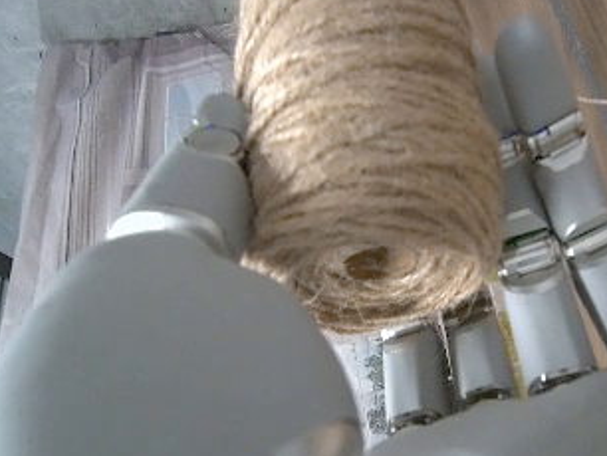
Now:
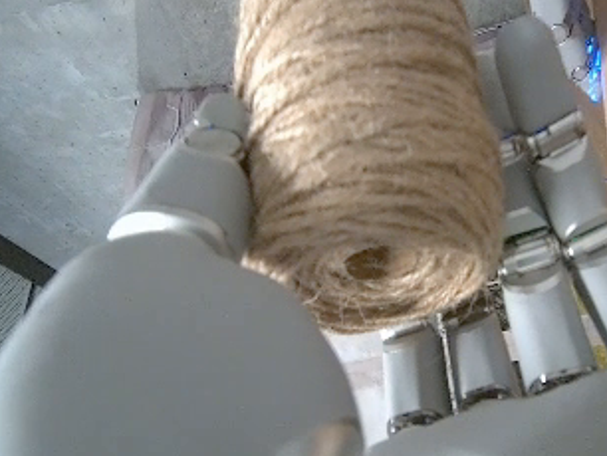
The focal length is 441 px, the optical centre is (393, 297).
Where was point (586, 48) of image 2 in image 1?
hidden
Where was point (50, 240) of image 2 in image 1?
out of view
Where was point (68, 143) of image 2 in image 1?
out of view
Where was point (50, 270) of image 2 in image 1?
out of view
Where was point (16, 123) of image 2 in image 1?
out of view
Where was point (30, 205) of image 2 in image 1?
out of view
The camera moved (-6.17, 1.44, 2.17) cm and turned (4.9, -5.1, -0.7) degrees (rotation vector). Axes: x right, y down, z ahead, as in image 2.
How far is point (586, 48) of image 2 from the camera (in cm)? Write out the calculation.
Same point in image 1: hidden, so can't triangulate
Depth ≈ 31.5 cm
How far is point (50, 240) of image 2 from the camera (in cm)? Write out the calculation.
Same point in image 1: out of view, so can't triangulate
Depth ≈ 138.2 cm
